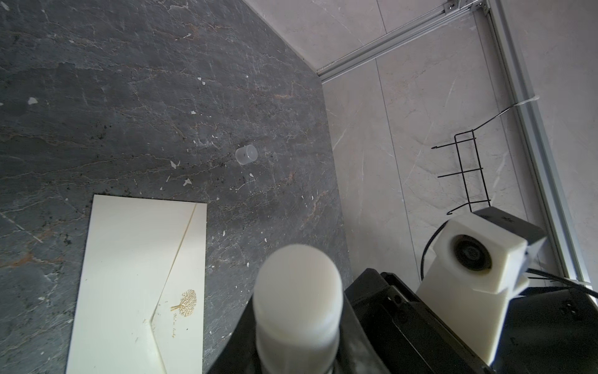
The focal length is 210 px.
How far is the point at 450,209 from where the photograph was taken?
1.865 feet

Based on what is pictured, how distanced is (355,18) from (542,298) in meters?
0.63

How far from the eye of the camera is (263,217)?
357mm

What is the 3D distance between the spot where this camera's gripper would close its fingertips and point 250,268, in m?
0.24

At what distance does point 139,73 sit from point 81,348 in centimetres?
24.3

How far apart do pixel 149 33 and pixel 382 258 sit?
2.365 ft

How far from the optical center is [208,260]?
10.29 inches

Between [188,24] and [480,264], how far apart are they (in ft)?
1.33

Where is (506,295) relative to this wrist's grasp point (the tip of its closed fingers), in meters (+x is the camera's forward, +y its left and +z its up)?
(0.021, -0.116, -0.010)

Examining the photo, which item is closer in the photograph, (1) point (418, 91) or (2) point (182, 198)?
(2) point (182, 198)

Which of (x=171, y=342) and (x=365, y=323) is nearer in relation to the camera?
(x=365, y=323)

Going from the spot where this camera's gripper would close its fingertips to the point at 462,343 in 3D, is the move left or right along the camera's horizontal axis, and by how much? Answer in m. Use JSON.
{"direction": "right", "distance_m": 0.099}

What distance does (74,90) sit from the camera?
18.5 centimetres

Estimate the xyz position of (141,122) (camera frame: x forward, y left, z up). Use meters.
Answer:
(0.226, 0.170, 0.055)

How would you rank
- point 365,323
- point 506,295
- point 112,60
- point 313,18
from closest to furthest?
point 506,295, point 365,323, point 112,60, point 313,18

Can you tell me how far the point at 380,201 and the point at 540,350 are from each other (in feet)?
1.73

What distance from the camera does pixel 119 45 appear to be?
0.725 feet

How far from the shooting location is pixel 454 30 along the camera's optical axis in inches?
22.64

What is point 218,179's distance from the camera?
0.30 metres

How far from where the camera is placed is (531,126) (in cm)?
47.2

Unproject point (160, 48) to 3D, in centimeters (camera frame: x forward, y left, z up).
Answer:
(25.8, 17.2, 14.9)

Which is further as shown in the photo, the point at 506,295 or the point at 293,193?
the point at 293,193

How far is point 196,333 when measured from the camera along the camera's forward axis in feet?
0.76

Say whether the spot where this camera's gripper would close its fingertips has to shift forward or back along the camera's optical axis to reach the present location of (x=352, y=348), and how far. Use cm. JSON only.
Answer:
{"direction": "back", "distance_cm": 3.3}

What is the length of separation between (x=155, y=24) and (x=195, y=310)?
0.32m

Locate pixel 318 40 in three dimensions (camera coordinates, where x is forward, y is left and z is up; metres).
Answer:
(0.610, -0.058, 0.373)

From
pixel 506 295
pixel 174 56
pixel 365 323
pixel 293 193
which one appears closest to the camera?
pixel 506 295
